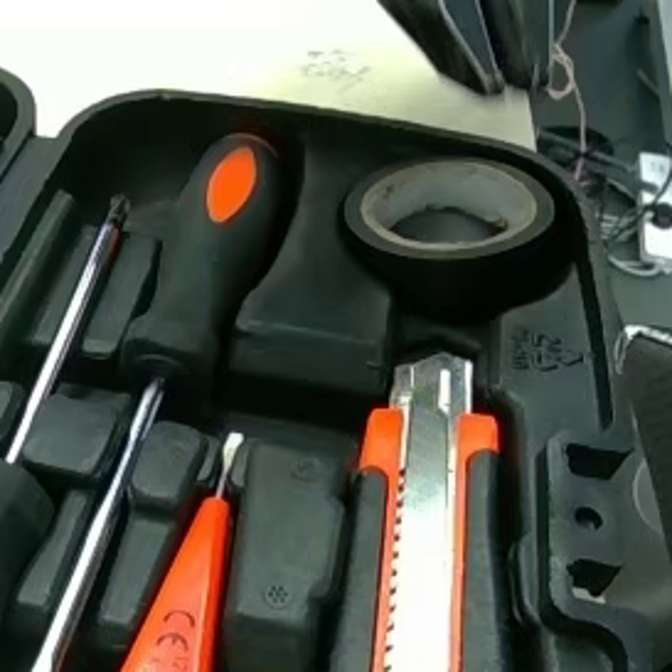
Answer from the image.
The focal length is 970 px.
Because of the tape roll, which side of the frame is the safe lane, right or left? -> left
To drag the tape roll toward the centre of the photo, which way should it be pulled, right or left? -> left
